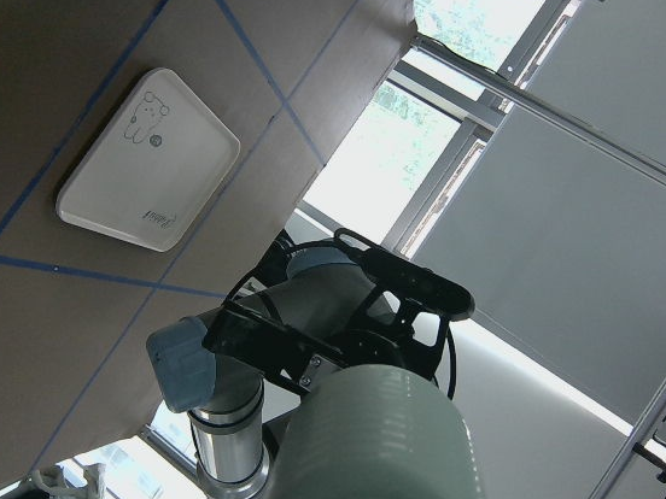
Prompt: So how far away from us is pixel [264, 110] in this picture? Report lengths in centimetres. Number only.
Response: 94.4

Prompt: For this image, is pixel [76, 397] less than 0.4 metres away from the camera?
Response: nope

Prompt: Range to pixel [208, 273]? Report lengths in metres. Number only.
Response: 1.148

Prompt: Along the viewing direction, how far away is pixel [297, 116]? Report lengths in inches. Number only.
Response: 41.8

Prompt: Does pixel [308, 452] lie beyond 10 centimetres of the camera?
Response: yep

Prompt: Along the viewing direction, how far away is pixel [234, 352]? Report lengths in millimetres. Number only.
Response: 331

